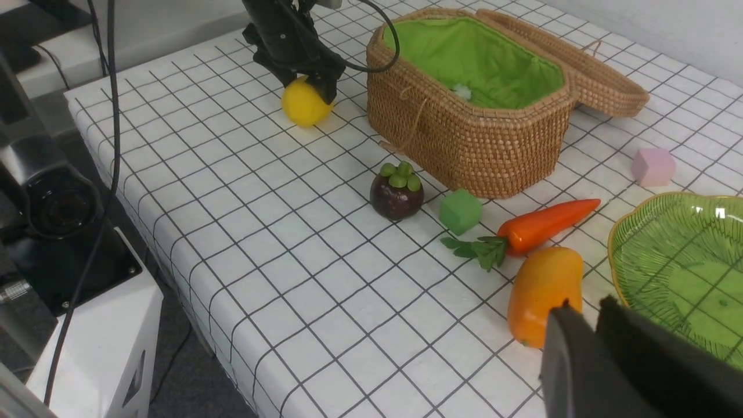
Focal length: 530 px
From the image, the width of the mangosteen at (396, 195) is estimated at 2.4 inches.
